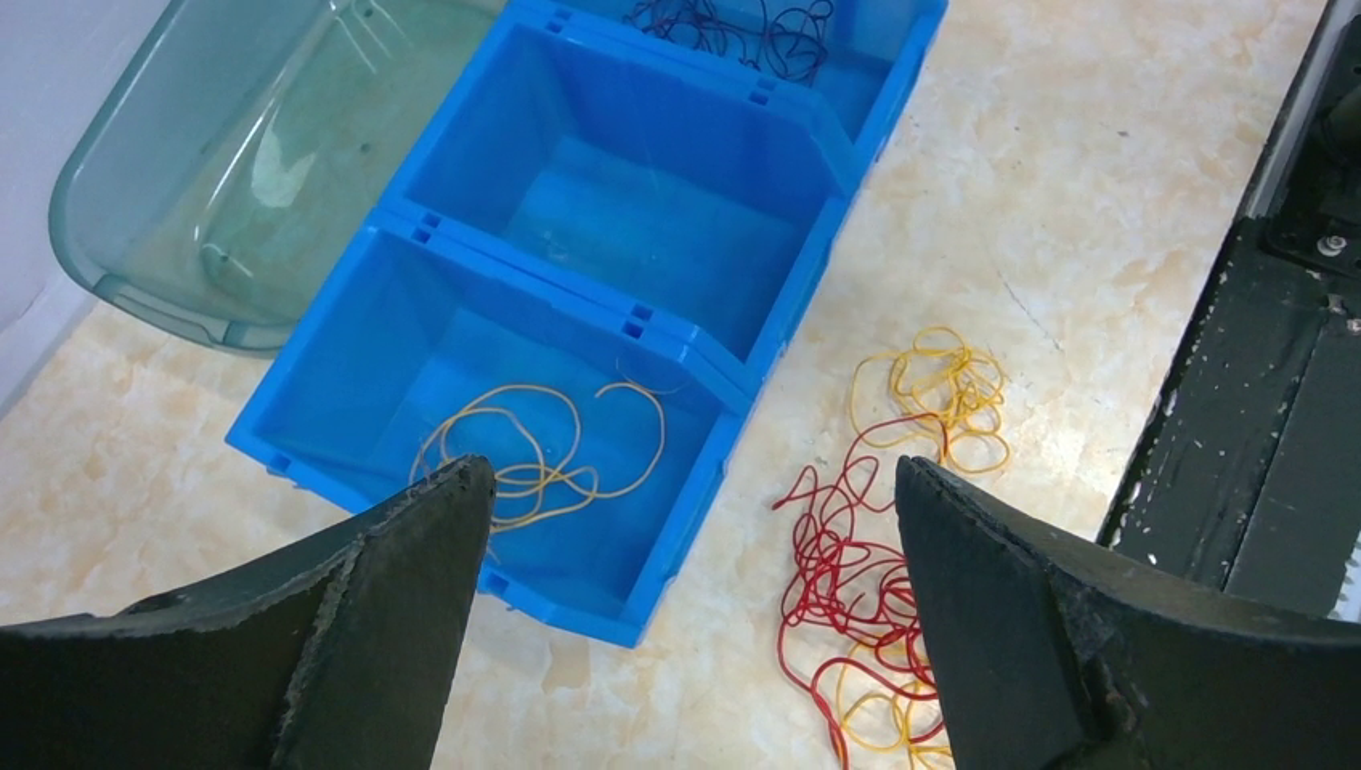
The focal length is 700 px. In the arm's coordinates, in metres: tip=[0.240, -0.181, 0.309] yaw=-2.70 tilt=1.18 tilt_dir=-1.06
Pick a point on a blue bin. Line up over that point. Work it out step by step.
Blue bin: pixel (626, 169)
Spot straight below the gripper: (767, 559)
Error right in the image ≈ -0.095 m
Error up in the image ≈ 0.277 m
Image right, in the arm's axes = (cos(yaw), sin(yaw)) = (cos(-2.70), sin(-2.70)) = (-0.904, -0.427)
Image up, in the arm's axes = (-sin(yaw), cos(yaw)) = (0.427, -0.904)
Move = error right · image right + error up · image up = -0.095 · (-0.904, -0.427) + 0.277 · (0.427, -0.904) = (0.204, -0.210) m
New position = tip + move = (0.240, -0.181) + (0.204, -0.210) = (0.444, -0.391) m
Distance to move = √(0.204² + (-0.210)²) = 0.293 m
Lined up already (within 0.02 m)? 0.293 ≥ 0.02, so no
